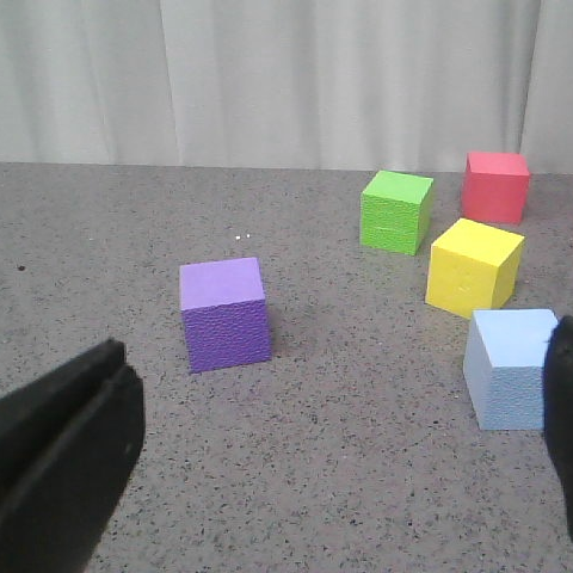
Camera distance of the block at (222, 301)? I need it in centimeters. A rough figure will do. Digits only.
42
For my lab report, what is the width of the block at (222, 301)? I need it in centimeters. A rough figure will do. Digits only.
6
